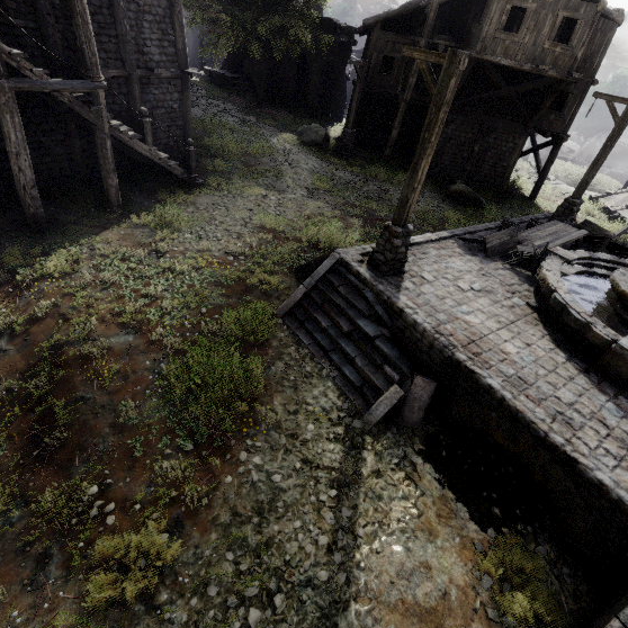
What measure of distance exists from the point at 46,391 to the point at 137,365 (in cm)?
167

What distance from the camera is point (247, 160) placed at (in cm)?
1754

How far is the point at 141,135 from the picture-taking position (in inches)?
462

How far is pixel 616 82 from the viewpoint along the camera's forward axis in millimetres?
58637

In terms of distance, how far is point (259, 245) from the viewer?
479 inches

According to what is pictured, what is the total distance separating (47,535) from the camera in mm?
5504

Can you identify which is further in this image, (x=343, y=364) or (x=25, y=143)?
(x=25, y=143)

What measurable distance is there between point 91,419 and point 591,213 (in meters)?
27.5

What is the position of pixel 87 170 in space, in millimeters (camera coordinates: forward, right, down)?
(13016, -8204, -5221)

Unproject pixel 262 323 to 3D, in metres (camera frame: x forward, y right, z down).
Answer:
(8.82, -1.24, 0.21)

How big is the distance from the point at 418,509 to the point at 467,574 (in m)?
1.08

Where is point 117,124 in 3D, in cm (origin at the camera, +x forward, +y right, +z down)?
(1095, -602, -584)

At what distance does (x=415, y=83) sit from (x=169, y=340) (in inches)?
856

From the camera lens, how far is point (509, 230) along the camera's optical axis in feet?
37.8

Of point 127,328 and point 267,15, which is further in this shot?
point 267,15

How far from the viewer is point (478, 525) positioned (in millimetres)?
6269

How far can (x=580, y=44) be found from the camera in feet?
51.6

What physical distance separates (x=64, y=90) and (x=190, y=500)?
10.7 meters

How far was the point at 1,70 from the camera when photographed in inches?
326

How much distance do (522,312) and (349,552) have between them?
6813 millimetres

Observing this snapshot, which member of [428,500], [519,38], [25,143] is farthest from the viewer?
[519,38]

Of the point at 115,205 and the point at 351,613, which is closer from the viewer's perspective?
the point at 351,613

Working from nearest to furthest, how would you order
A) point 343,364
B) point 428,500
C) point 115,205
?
1. point 428,500
2. point 343,364
3. point 115,205
